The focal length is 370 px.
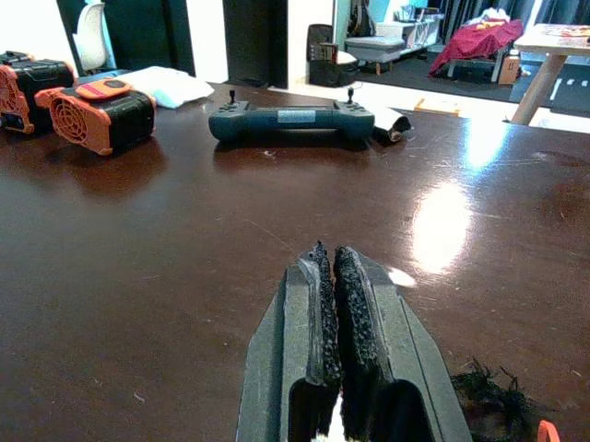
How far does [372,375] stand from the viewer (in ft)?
0.23

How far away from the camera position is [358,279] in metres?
0.09

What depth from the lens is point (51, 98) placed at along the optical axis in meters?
0.41

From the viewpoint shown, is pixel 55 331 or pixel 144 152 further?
pixel 144 152

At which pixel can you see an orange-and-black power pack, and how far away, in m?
[97,110], 0.399 m

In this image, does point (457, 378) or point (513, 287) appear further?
point (513, 287)

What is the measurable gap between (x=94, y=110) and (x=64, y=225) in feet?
0.50

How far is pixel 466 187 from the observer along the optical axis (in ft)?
1.21

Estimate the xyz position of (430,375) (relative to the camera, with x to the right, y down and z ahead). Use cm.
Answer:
(2.5, 2.9, 6.8)

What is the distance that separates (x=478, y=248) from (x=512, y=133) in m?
0.29

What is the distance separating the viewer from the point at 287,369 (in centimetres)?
6.7

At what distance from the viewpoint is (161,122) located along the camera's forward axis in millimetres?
524

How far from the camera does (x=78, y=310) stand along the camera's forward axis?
0.23 meters

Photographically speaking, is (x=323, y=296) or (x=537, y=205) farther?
(x=537, y=205)

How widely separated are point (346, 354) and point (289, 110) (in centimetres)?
40.9

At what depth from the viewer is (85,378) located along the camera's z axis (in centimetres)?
18.7

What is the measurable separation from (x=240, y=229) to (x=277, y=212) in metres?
0.04

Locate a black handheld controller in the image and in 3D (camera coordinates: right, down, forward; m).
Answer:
[290,119], at (-0.006, -0.117, 0.452)

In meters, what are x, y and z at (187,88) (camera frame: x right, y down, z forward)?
(-0.176, -0.207, 0.607)
